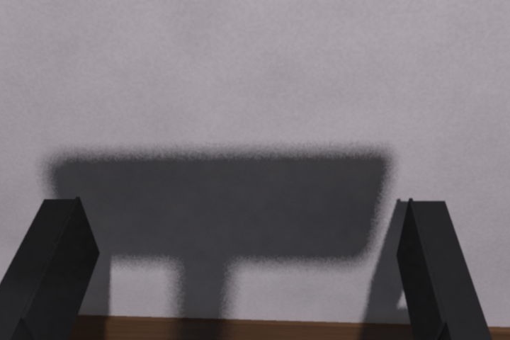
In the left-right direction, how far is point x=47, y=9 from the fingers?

left: 4.0 centimeters

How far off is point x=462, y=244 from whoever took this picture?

13.9 centimeters

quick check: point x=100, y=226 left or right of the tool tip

left

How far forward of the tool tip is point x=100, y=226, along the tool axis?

1.2 centimeters

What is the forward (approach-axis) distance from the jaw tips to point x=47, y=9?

1.3 centimeters

